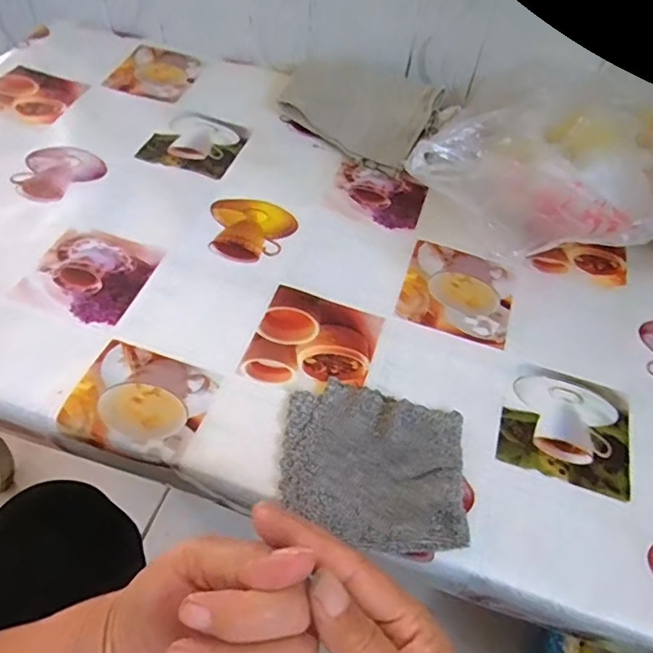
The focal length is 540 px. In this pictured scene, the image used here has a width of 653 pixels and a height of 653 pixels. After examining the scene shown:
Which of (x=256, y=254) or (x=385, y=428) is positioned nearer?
(x=385, y=428)

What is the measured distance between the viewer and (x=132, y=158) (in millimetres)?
567

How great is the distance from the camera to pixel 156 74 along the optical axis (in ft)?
2.16

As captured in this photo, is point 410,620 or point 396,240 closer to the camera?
point 410,620

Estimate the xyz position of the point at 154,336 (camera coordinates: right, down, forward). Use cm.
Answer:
(-14.2, 0.8, 44.8)

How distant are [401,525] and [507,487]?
0.289ft

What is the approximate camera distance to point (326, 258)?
0.51 meters

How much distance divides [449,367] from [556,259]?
0.574 ft

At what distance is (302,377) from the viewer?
16.95 inches

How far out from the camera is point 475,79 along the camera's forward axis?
628 millimetres

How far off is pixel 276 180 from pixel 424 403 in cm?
29.0

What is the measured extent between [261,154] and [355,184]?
0.363 feet

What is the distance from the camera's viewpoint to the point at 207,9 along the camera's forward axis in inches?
26.55

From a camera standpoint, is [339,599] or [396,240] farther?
[396,240]

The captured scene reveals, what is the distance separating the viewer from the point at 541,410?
1.414 feet

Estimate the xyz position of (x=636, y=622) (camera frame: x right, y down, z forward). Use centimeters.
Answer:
(19.5, 18.6, 34.2)

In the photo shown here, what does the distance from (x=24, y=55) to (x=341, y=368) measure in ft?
1.83

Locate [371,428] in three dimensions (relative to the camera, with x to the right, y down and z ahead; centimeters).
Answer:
(3.2, 7.4, 39.4)

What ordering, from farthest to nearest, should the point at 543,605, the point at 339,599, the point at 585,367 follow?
the point at 585,367, the point at 543,605, the point at 339,599

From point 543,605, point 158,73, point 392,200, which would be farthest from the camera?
point 158,73

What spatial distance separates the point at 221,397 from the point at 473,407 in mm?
197

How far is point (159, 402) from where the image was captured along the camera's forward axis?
40.8 cm

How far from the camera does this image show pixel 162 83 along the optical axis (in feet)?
2.13
